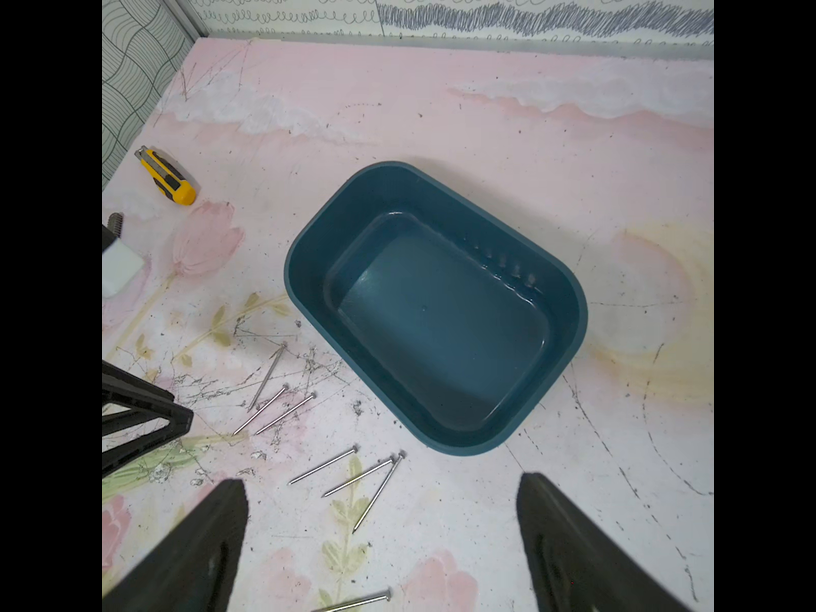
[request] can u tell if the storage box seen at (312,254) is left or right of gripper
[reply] left
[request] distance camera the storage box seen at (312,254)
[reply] 357 mm
